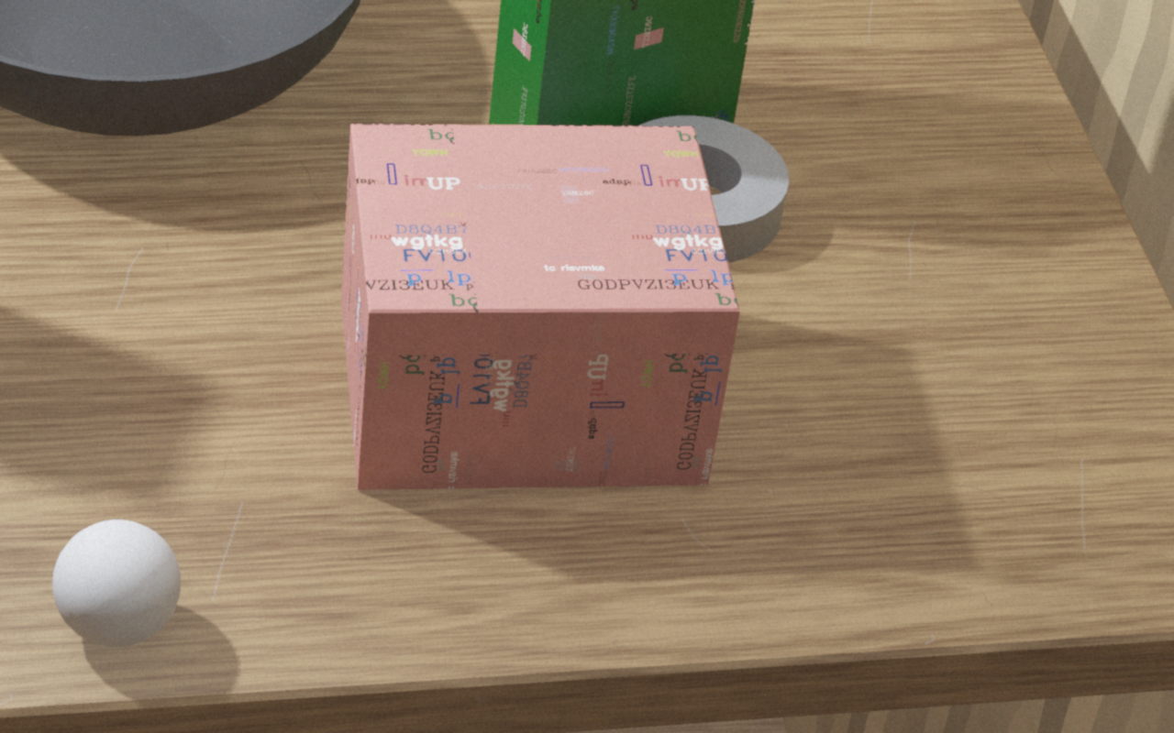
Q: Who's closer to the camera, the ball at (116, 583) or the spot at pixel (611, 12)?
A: ball at (116, 583)
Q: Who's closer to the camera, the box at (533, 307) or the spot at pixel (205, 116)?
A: box at (533, 307)
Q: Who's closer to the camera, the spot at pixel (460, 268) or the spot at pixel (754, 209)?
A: spot at pixel (460, 268)
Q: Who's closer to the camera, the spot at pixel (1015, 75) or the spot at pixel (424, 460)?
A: spot at pixel (424, 460)
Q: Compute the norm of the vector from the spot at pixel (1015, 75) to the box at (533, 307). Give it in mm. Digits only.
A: 350
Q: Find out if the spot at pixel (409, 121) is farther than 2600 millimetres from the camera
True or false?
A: false
